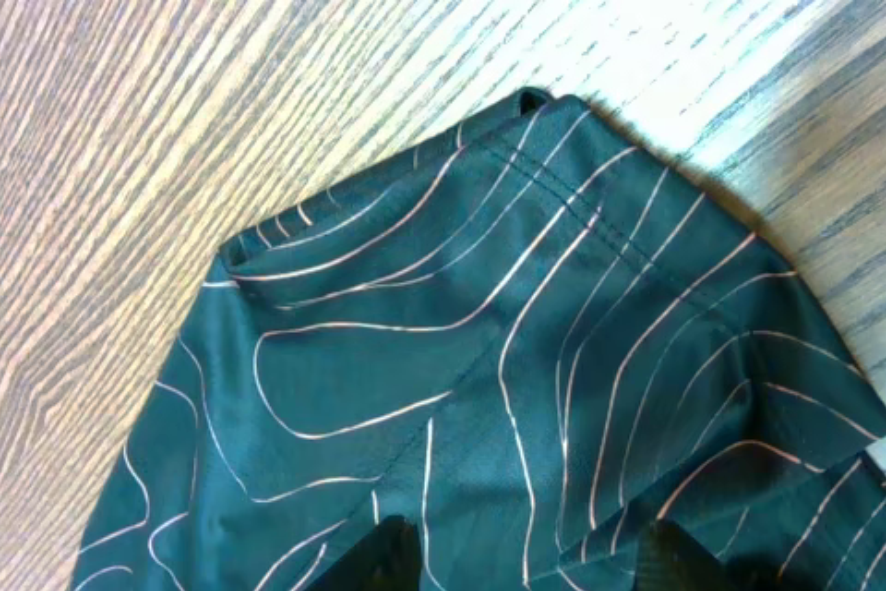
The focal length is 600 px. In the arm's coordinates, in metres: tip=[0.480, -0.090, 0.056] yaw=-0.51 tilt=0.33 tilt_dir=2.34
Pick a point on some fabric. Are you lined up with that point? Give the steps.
Fabric: at (504, 351)
Going straight down, the gripper lands at: (600, 401)
Error right in the image ≈ -0.026 m
Error up in the image ≈ 0.010 m
Image right, in the arm's axes = (cos(yaw), sin(yaw)) = (cos(-0.51), sin(-0.51)) = (0.873, -0.488)
Image up, in the arm's axes = (-sin(yaw), cos(yaw)) = (0.488, 0.873)
Move = error right * image right + error up * image up = -0.026 * (0.873, -0.488) + 0.010 * (0.488, 0.873) = (-0.018, 0.021) m
New position = tip + move = (0.480, -0.090) + (-0.018, 0.021) = (0.462, -0.069) m
Distance to move = sqrt((-0.018)^2 + 0.021^2) = 0.028 m
Lined up (within 0.02 m)? 0.028 >= 0.02, so no
